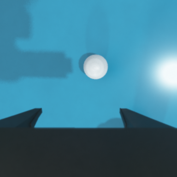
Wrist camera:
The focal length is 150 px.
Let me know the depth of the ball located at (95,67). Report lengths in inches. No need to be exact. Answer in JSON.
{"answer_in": 9}
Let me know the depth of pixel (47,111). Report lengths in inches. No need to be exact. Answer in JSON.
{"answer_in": 12}
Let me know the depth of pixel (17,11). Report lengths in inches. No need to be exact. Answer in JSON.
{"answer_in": 11}
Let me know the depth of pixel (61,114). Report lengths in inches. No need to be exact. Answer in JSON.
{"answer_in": 12}
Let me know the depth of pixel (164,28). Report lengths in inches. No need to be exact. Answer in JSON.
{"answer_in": 10}
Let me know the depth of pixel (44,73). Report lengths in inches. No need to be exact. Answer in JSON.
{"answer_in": 12}
